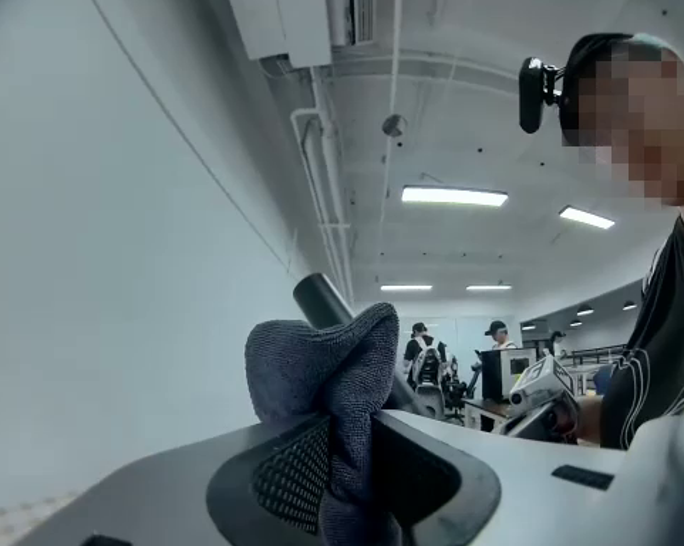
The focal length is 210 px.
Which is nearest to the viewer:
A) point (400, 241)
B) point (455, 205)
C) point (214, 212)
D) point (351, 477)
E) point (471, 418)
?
point (351, 477)

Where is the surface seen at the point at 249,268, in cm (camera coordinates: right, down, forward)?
(-70.1, -4.8, 157.5)

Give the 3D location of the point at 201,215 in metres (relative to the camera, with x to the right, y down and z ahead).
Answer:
(-0.761, -0.330, 1.057)

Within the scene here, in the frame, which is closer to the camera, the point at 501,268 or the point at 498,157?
the point at 498,157

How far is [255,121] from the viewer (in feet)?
5.54

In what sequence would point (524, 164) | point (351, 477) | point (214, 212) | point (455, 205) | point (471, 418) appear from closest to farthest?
point (351, 477)
point (214, 212)
point (471, 418)
point (524, 164)
point (455, 205)

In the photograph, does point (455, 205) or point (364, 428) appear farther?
point (455, 205)

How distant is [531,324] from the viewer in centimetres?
478.8

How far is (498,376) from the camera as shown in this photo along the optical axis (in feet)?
4.98

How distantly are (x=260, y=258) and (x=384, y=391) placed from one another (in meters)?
1.84

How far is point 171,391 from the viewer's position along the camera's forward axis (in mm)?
688

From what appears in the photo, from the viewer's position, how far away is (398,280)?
5552 mm

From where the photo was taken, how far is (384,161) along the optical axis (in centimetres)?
280.8

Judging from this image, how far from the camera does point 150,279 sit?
0.70 metres

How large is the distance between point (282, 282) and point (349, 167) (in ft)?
6.16

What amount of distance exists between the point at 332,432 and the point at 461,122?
3.12 metres

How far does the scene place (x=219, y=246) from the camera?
4.013 ft

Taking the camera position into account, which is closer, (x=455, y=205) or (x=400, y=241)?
(x=455, y=205)

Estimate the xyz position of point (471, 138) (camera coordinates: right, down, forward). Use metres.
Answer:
(1.596, -1.749, 2.295)

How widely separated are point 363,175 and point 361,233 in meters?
1.57

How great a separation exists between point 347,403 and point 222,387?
132.4 cm

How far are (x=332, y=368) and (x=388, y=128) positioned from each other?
194.8 cm

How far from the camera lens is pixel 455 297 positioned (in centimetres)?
529.8
